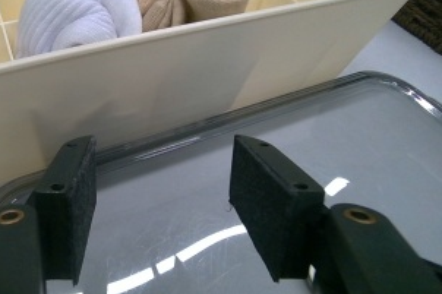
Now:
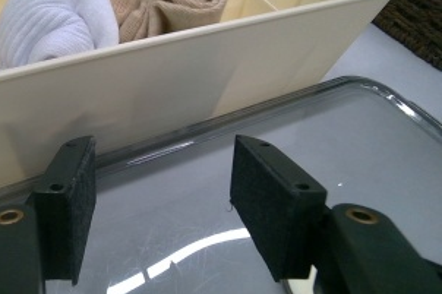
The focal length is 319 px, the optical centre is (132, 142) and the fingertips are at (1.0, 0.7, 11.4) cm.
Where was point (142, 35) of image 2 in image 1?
[165, 25]
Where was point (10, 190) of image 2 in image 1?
[32, 179]
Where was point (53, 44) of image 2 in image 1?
[78, 32]
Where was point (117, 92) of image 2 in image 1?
[140, 82]
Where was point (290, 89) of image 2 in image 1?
[309, 84]
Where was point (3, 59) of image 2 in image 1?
[26, 47]
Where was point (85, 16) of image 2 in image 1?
[109, 6]
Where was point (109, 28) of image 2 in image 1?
[132, 18]
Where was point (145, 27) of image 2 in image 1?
[169, 16]
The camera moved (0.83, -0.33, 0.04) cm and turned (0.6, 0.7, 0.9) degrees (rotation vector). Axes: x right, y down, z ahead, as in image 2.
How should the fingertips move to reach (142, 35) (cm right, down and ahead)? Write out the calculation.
Match in image 1: (165, 25)
Lens distortion: small
Without the rotation = (165, 25) rotated by (-0.6, -0.7, -0.9) degrees = (159, 28)
Disparity in x = 159 − 142 = 17 px
Pixels from centre = 159 − 132 = 27 px
Depth = (focal length × move right − pixels from centre × move ahead) / disparity = (319 × 0.83 − 27 × 0.04) / 17 = (264.77 − 1.08) / 17 = 263.69 / 17 = 15.5 cm
Right of the camera = (x − centre x) × depth / focal length = (142 − 132) × 15.5 / 319 = 0.5 cm
Down from the camera = (y − centre y) × depth / focal length = (35 − 142) × 15.5 / 319 = -5.2 cm
From the fingertips = (right, down, depth) − fingertips = (0.5, -5.2, 15.5) − (1.0, 0.7, 11.4) = (-0.5, -5.9, 4.1) cm
Would closing now pinch that exact spot? no
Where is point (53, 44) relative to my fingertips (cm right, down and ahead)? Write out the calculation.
Match in image 1: (78, 32)
Lens distortion: small
Without the rotation = (78, 32) rotated by (-0.6, -0.7, -0.9) degrees = (72, 36)
Disparity in x = 72 − 53 = 19 px
Pixels from centre = 72 − 132 = -60 px
Depth = (focal length × move right − pixels from centre × move ahead) / disparity = (319 × 0.83 − (-60) × 0.04) / 19 = (264.77 − (-2.4)) / 19 = 267.17 / 19 = 14.1 cm
Right of the camera = (x − centre x) × depth / focal length = (53 − 132) × 14.1 / 319 = -3.5 cm
Down from the camera = (y − centre y) × depth / focal length = (44 − 142) × 14.1 / 319 = -4.3 cm
From the fingertips = (right, down, depth) − fingertips = (-3.5, -4.3, 14.1) − (1.0, 0.7, 11.4) = (-4.5, -5.0, 2.7) cm
Would closing now pinch that exact spot? no
